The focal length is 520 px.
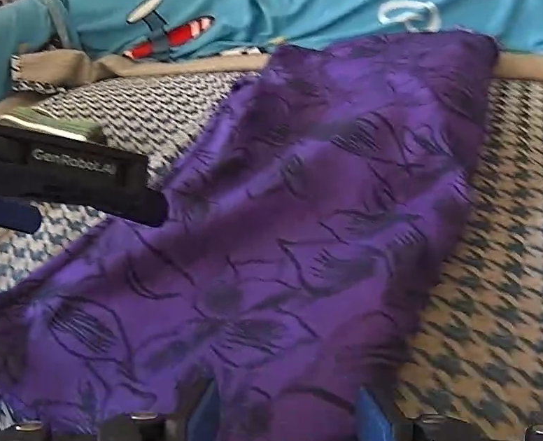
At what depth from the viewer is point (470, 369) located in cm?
22.4

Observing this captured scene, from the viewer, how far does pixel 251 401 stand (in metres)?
0.211

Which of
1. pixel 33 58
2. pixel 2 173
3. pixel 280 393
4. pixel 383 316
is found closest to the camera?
pixel 2 173

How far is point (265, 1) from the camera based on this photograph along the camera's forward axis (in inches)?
25.84

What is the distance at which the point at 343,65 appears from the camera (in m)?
0.492

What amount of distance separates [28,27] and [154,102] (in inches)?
12.60

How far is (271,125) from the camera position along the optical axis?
1.360ft

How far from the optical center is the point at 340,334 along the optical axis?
234 mm

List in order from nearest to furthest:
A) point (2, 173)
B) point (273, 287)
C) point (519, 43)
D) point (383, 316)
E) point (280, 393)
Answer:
1. point (2, 173)
2. point (280, 393)
3. point (383, 316)
4. point (273, 287)
5. point (519, 43)

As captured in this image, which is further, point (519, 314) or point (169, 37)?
point (169, 37)

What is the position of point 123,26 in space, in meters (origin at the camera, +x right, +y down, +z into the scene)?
(-0.233, -0.310, 0.765)

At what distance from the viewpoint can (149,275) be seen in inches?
11.73

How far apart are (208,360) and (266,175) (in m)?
0.154

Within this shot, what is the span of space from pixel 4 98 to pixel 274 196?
581 mm

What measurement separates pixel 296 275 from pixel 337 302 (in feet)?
0.126

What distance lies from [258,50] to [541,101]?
36.1 centimetres

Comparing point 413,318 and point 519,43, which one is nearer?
point 413,318

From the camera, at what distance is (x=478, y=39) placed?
1.586ft

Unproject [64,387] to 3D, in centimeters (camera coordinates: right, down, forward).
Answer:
(-10.8, 8.4, 24.4)

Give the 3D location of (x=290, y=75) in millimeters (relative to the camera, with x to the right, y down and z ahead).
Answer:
(17, -138, 485)

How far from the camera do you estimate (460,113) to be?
0.372m

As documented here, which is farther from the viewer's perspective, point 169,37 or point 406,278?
point 169,37

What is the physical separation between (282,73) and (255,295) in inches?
10.92
